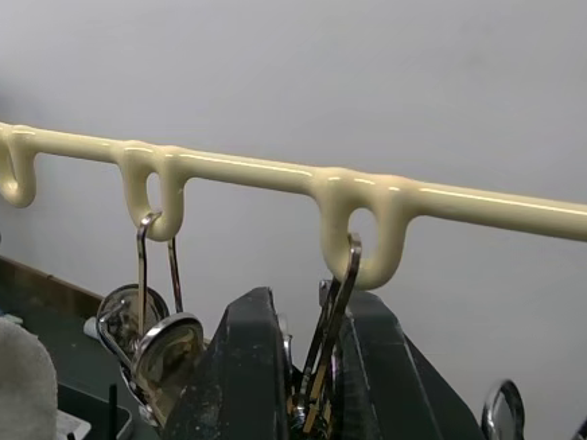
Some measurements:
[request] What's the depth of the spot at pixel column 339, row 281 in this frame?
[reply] 8.5cm
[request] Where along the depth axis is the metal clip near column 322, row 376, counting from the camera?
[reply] 8.5cm
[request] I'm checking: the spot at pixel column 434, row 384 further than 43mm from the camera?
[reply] yes
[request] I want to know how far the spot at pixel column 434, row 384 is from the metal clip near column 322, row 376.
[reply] 2.0cm
